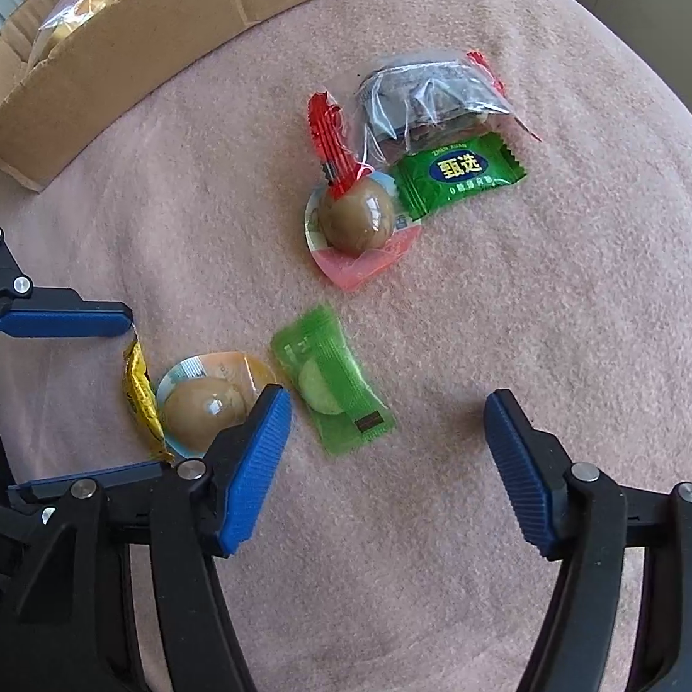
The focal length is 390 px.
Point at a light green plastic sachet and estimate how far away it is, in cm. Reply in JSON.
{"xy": [332, 380], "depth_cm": 12.0}
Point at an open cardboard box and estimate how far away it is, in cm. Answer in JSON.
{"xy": [141, 6], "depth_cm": 10.3}
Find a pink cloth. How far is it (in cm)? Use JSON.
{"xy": [601, 288], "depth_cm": 12.6}
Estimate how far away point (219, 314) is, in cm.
12.9
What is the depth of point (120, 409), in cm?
12.1
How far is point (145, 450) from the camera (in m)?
0.118
